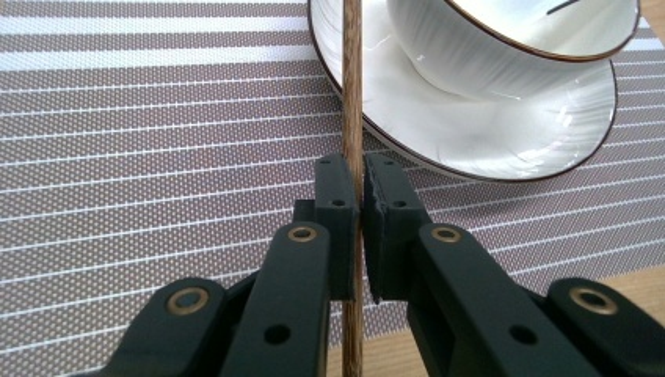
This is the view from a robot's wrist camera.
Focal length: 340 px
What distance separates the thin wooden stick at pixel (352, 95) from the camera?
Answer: 4.5 in
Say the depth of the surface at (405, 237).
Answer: 3.2 in
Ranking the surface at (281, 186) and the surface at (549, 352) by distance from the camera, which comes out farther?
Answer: the surface at (281, 186)
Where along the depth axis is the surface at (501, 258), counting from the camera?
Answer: 6.9 in
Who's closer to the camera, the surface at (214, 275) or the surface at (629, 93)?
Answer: the surface at (214, 275)
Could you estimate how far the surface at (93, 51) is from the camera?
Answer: 6.8 in
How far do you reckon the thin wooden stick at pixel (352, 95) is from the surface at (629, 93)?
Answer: 9.7 in
